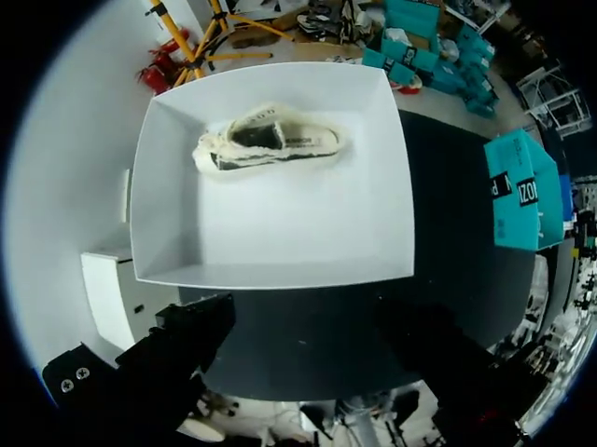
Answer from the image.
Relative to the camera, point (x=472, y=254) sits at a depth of 34.5 centimeters.
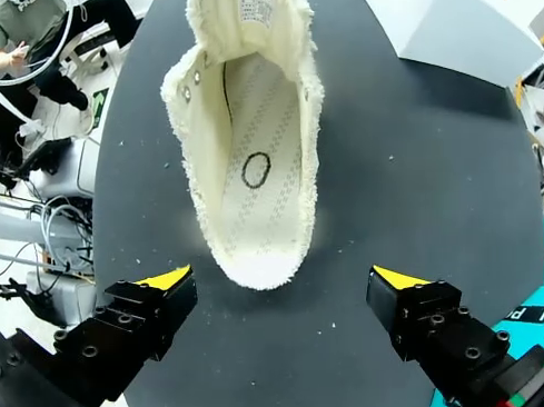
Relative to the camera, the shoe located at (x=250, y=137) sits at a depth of 19.8 centimeters.
